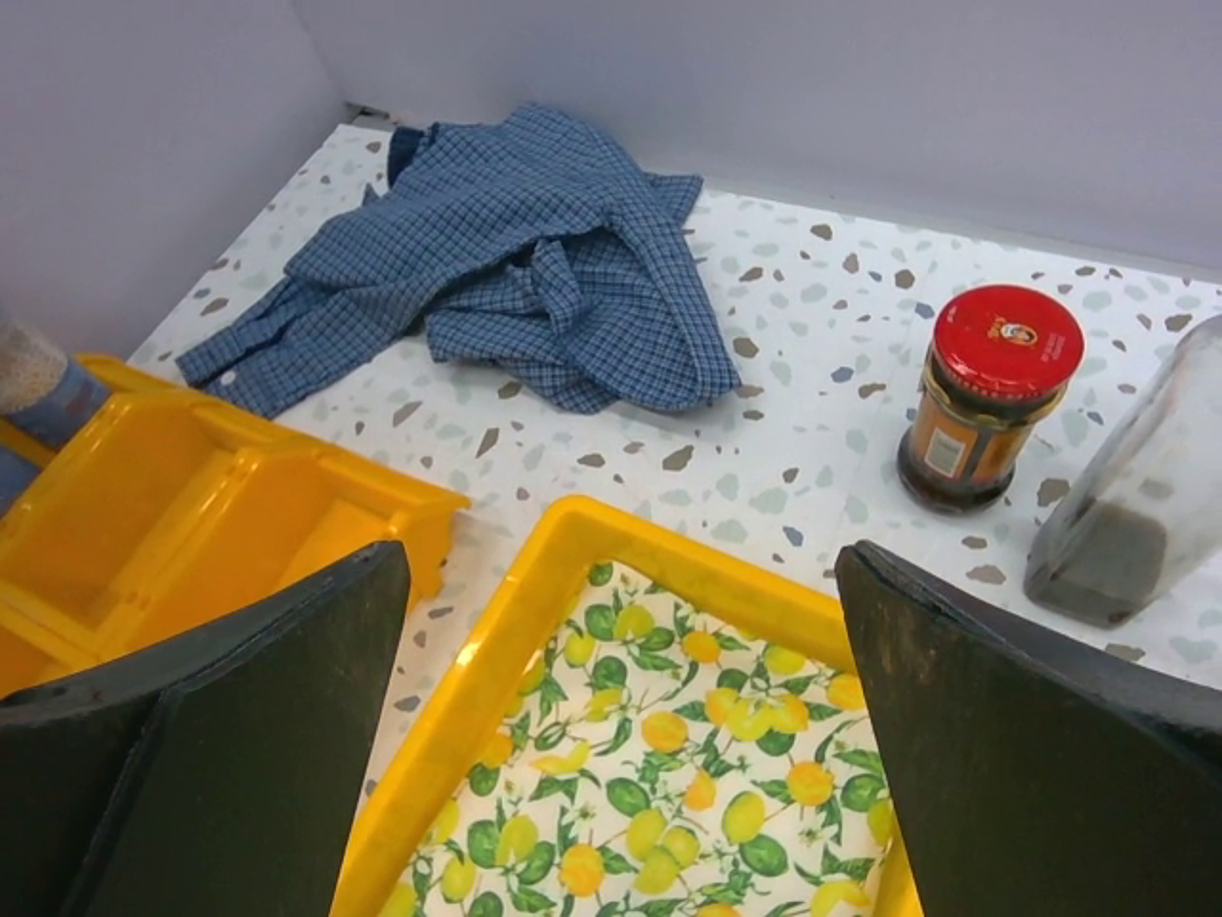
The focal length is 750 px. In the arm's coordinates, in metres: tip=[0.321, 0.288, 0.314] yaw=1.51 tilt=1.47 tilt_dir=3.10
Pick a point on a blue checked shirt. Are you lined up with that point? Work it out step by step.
Blue checked shirt: at (516, 249)
Spot straight below the gripper: (717, 807)
Error right in the picture ≈ -0.114 m
Error up in the picture ≈ 0.358 m
Picture right, in the arm's axes = (cos(yaw), sin(yaw)) = (cos(1.51), sin(1.51)) = (0.061, 0.998)
Picture up, in the arm's axes = (-sin(yaw), cos(yaw)) = (-0.998, 0.061)
Move = error right * picture right + error up * picture up = -0.114 * (0.061, 0.998) + 0.358 * (-0.998, 0.061) = (-0.364, -0.092) m
Target = tip + move = (0.321, 0.288) + (-0.364, -0.092) = (-0.043, 0.196) m
Distance to move = sqrt((-0.364)^2 + (-0.092)^2) = 0.375 m
Lined up (within 0.02 m)? 0.375 >= 0.02, so no
